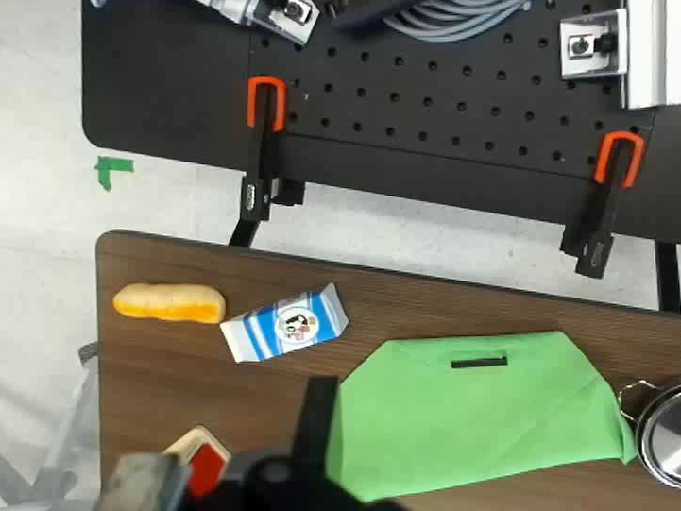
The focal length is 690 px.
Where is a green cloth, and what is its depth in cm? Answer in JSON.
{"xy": [472, 417], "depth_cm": 63.3}
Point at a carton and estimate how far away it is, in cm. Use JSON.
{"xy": [284, 323], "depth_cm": 60.3}
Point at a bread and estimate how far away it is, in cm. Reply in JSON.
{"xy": [168, 303], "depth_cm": 61.6}
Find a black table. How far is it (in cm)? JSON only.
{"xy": [425, 151], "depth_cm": 53.4}
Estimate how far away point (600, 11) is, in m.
0.49
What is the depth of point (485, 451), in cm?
63.7
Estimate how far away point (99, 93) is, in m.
0.56
